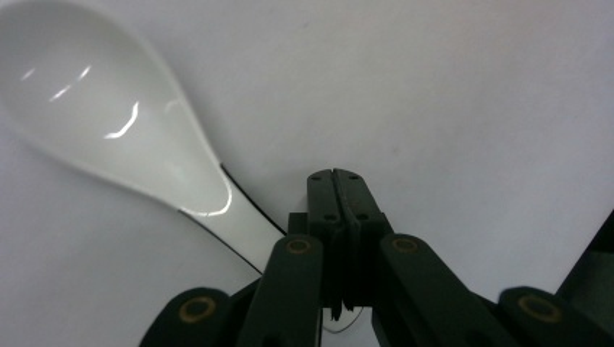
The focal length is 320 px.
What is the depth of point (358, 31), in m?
0.12
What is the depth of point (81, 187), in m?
0.10
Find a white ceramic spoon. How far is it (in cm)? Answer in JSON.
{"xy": [96, 106], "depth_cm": 8.7}
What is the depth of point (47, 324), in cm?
9.6
